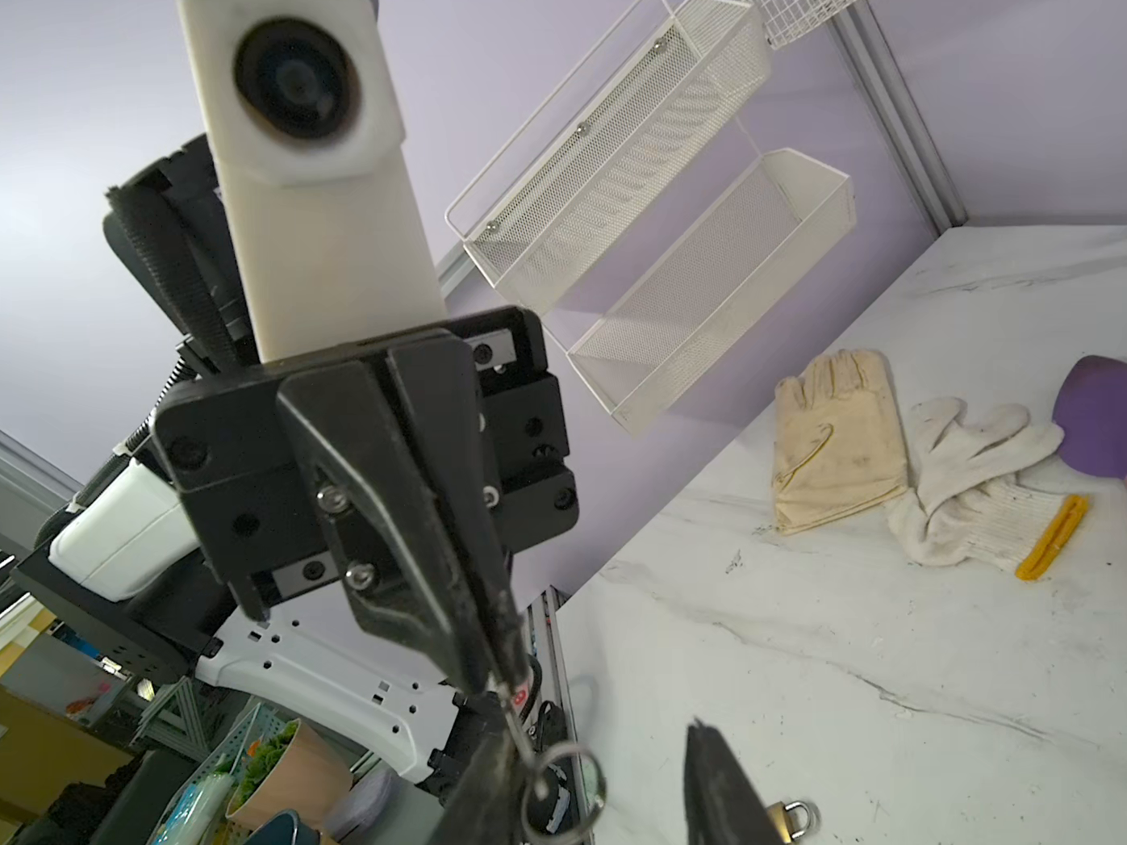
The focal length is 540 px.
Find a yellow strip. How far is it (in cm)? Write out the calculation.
Position in the image: (1076, 503)
Opposite edges: (1025, 579), (1083, 496)
Size in pixels = √((1083 − 1025)² + (579 − 496)²) = 101 px
True size ≈ 6.7 cm
Distance from the camera = focal length × true size / size in pixels = 540 × 6.7 / 101 = 35.8 cm
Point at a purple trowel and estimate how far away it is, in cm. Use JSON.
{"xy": [1119, 412], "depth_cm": 38.6}
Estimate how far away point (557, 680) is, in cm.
65.7
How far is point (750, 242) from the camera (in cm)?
65.8
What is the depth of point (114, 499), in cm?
29.5
